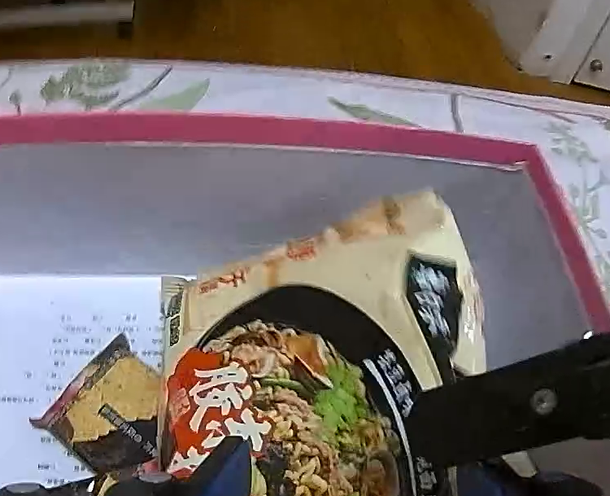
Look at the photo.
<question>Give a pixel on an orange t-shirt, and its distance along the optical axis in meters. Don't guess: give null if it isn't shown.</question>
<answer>null</answer>
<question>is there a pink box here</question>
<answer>yes</answer>
